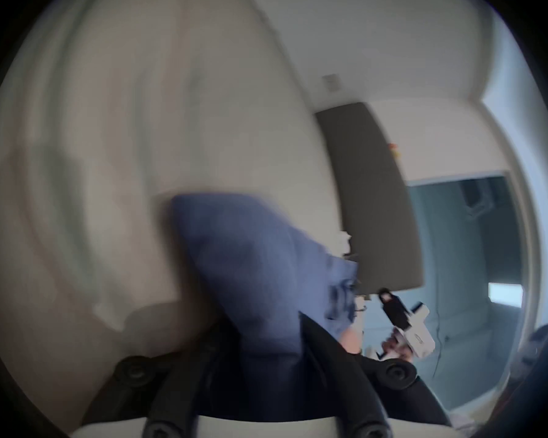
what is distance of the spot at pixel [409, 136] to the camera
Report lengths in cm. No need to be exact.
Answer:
Approximately 100 centimetres.
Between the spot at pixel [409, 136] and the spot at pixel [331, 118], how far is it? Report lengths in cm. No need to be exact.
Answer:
Approximately 66 centimetres.
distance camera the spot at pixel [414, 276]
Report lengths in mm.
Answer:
Approximately 764 millimetres.
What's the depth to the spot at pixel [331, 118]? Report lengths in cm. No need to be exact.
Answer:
Approximately 127 centimetres.
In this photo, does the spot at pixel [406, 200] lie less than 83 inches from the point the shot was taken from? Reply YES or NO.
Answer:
YES.
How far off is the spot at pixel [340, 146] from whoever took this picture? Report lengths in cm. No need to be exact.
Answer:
Approximately 117 centimetres.
